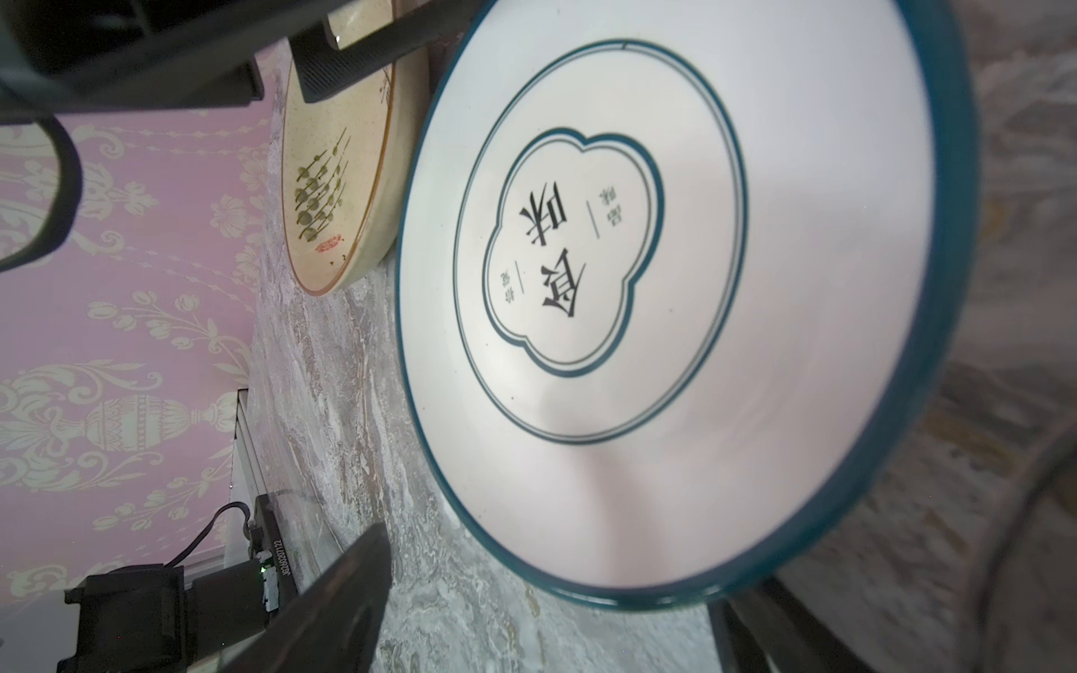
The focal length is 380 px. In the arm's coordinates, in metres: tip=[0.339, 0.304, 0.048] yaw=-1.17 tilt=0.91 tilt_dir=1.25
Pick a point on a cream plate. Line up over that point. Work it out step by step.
Cream plate: pixel (338, 174)
Where the gripper would land: (592, 516)
Error right in the image ~ -0.202 m
Error up in the image ~ 0.163 m
Image right, in the arm's axes = (cos(yaw), sin(yaw)) = (cos(-1.17), sin(-1.17)) = (0.390, -0.921)
Image up, in the arm's axes = (-sin(yaw), cos(yaw)) = (0.921, 0.390)
Move = error right * image right + error up * image up = -0.202 * (0.390, -0.921) + 0.163 * (0.921, 0.390) = (0.071, 0.250) m
Goal = tip + move = (0.339, 0.304) + (0.071, 0.250) = (0.410, 0.554) m
Distance to move = sqrt(0.071**2 + 0.250**2) = 0.260 m
Already lined up (within 0.02 m)? 0.260 >= 0.02, so no
